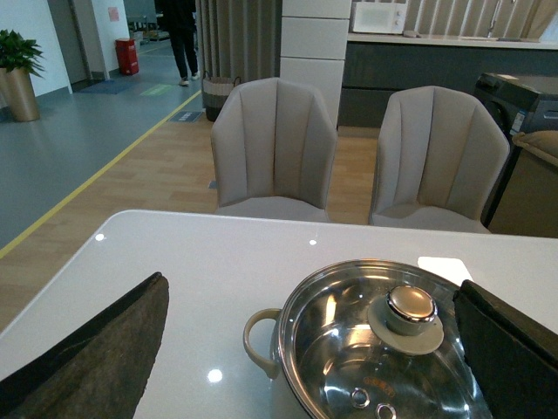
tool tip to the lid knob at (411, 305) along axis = 15.1 cm.
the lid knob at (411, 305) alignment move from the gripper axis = Right: 11.2 cm, then down: 15.8 cm.
